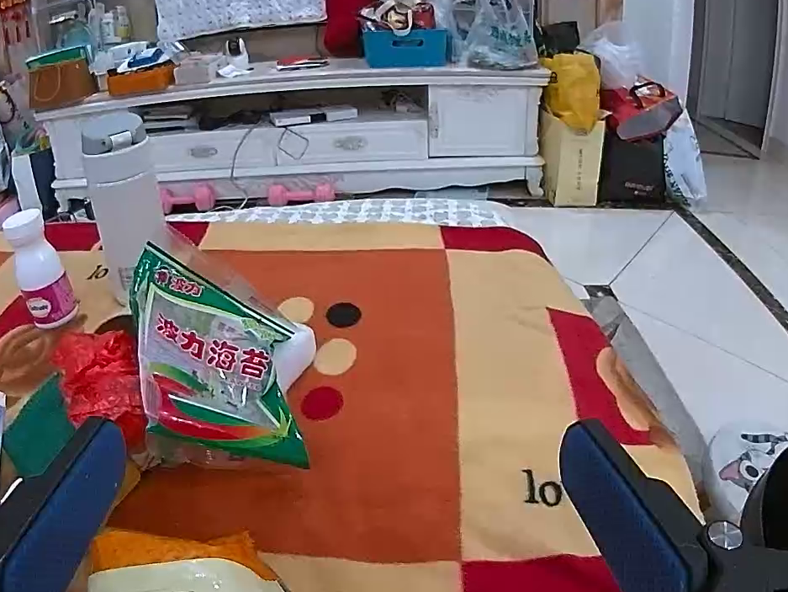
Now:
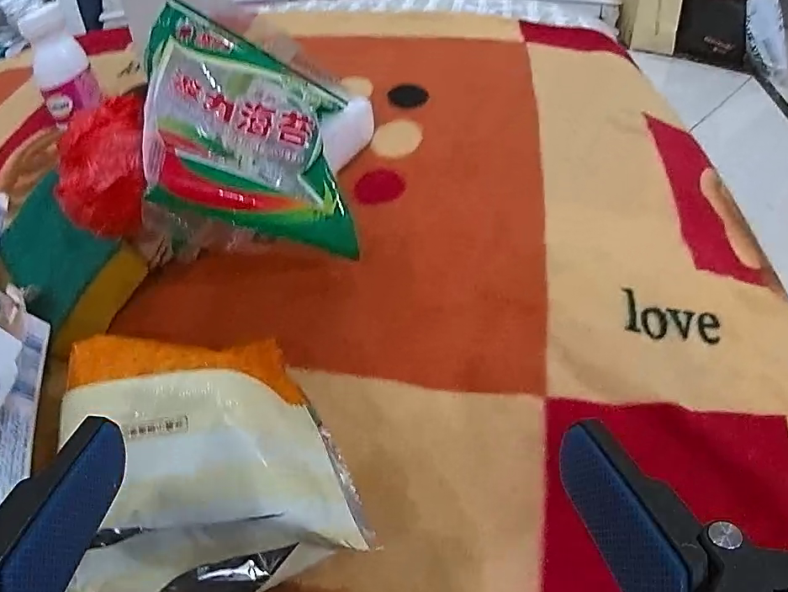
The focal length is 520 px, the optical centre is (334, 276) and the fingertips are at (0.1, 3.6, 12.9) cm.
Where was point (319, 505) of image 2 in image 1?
out of view
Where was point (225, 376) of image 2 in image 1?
[217, 563]
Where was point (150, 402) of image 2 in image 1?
[162, 582]
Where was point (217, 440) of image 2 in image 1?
out of view
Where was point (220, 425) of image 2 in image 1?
out of view
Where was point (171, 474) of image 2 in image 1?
out of view
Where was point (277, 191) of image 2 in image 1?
[244, 421]
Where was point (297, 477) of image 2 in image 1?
out of view
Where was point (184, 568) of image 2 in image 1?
out of view
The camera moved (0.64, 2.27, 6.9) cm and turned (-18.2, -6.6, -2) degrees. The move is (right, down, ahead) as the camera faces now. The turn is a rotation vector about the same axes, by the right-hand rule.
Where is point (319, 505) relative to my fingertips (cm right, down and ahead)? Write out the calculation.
In image 1: out of view, so can't triangulate
Estimated depth ≈ 13.7 cm
Right of the camera ≈ -0.4 cm
Down from the camera ≈ 6.5 cm
From the fingertips = (right, down, depth) - fingertips = (-0.4, 6.5, 13.7) - (0.1, 3.6, 12.9) = (-0.5, 2.9, 0.8) cm
If I closed now, would that point be between the fingertips? no
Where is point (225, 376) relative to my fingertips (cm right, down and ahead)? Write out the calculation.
In image 1: (217, 563)
Lens distortion: too large to triangulate
Estimated depth ≈ 16.8 cm
Right of the camera = (x - centre x) · depth / focal length = (225 - 334) · 16.8 / 520 = -3.5 cm
Down from the camera = (y - centre y) · depth / focal length = (376 - 276) · 16.8 / 520 = 3.2 cm
From the fingertips = (right, down, depth) - fingertips = (-3.5, 3.2, 16.8) - (0.1, 3.6, 12.9) = (-3.6, -0.4, 3.9) cm
If I closed now, would that point be between the fingertips? no
